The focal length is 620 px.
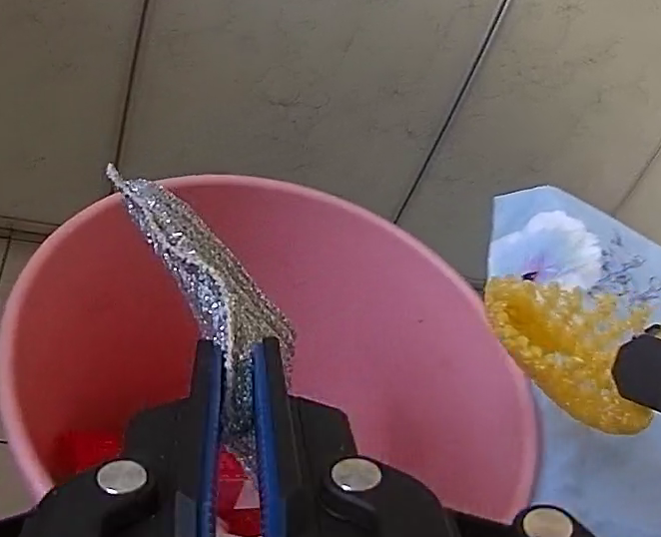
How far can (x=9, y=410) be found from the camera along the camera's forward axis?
17.3 cm

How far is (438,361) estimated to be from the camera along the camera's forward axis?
31.3 cm

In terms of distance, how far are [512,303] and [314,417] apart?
0.10 m

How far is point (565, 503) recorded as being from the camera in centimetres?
24.1

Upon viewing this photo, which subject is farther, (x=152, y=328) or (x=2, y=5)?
(x=2, y=5)

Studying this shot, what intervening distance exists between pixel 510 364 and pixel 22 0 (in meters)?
0.58

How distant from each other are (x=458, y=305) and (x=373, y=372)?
0.229 ft

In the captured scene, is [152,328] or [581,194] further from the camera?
[581,194]

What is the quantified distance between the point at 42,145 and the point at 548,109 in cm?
66.1

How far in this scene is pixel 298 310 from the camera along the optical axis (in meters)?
0.35

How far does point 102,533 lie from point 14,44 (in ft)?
2.15

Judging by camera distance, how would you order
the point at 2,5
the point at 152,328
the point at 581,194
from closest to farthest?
1. the point at 152,328
2. the point at 2,5
3. the point at 581,194

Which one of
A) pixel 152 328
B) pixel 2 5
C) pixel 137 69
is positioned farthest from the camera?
pixel 137 69

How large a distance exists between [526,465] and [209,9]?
1.791ft

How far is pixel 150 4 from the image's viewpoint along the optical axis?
578mm

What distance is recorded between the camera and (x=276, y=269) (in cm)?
33.3

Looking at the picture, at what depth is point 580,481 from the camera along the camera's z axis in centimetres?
25.3

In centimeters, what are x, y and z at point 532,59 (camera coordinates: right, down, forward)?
(26.2, -25.5, 71.6)

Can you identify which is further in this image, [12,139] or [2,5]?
[12,139]

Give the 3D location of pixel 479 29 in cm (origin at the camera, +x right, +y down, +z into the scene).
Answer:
(18.4, -27.5, 67.4)

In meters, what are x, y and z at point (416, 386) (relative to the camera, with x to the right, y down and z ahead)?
(0.047, 0.064, 0.325)

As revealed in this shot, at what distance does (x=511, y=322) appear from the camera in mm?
180

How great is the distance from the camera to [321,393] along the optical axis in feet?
1.23
